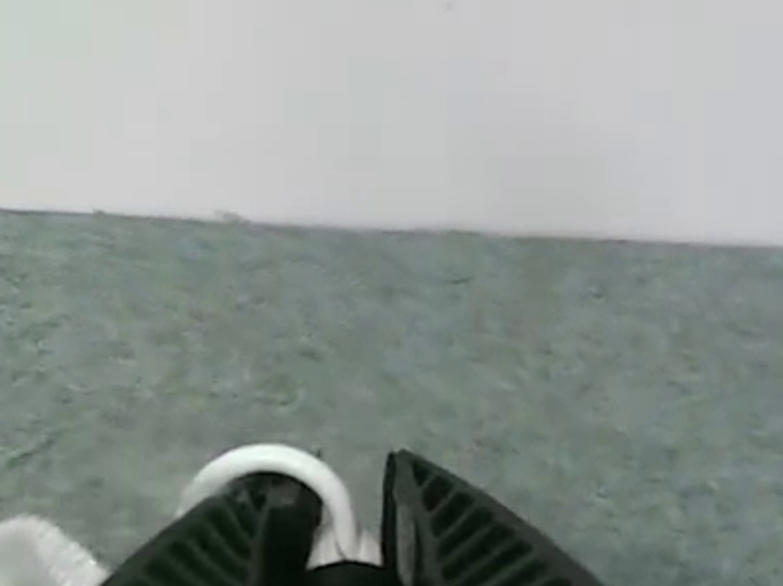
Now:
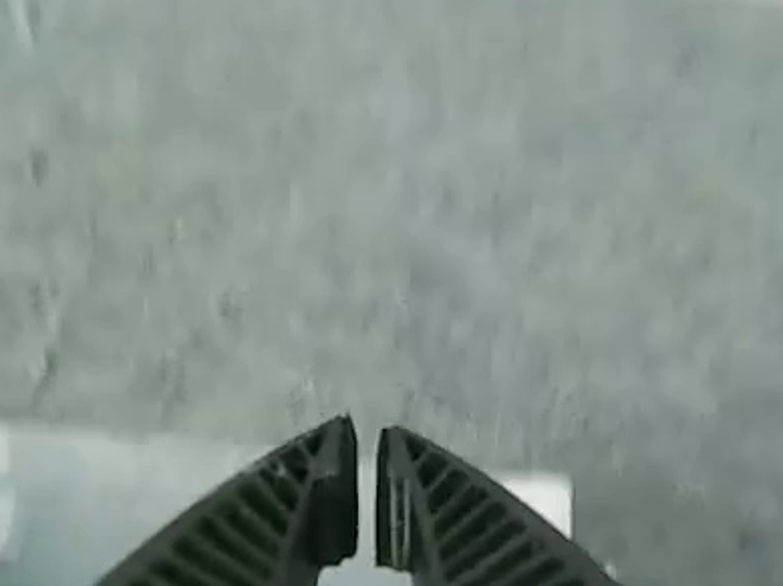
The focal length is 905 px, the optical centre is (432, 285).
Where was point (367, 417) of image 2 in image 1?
out of view
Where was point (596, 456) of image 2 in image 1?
out of view
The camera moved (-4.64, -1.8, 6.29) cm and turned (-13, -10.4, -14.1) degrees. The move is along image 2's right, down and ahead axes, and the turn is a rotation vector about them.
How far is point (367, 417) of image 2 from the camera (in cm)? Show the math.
In image 1: out of view, so can't triangulate
Estimated depth ≈ 27.4 cm
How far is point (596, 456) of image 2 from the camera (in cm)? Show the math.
In image 1: out of view, so can't triangulate
Estimated depth ≈ 27.4 cm
